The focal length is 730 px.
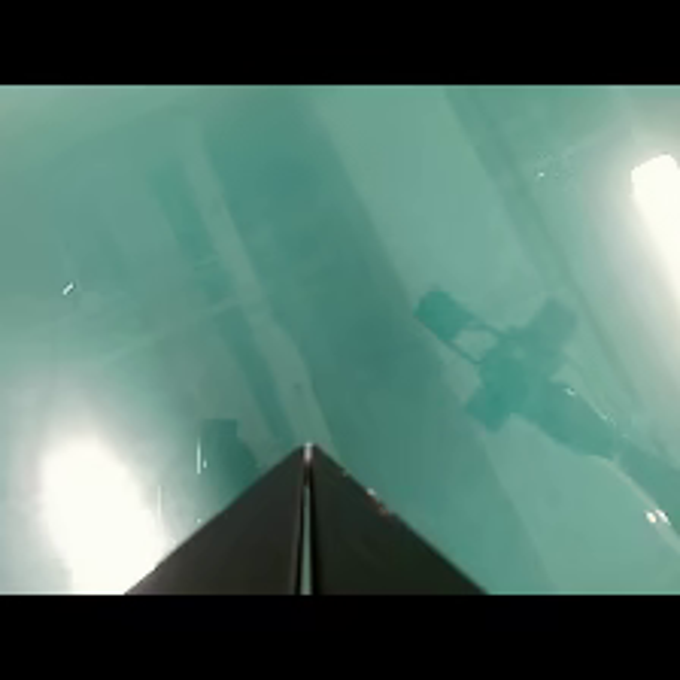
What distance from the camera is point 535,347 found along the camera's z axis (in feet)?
1.34

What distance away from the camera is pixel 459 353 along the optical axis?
404 millimetres

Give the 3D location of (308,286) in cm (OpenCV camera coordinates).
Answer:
(-0.5, -3.6, 40.4)

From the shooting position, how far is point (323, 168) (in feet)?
1.38

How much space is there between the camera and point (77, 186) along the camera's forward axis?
0.40 meters

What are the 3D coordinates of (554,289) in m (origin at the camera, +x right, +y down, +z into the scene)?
(0.135, -0.035, 0.415)

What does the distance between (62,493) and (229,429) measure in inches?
3.57

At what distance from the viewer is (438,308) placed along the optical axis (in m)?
0.41

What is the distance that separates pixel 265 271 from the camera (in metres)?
0.41

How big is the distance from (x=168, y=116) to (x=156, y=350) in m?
0.14

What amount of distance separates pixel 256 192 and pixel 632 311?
22.5 cm

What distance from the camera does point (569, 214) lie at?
424 mm

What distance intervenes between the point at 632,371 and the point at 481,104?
0.592 feet

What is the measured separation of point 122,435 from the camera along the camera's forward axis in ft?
1.25

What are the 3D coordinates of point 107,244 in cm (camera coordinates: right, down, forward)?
(-11.5, -5.9, 40.2)

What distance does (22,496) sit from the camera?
0.37 metres

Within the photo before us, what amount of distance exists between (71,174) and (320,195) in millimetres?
139

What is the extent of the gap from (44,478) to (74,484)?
0.62 inches
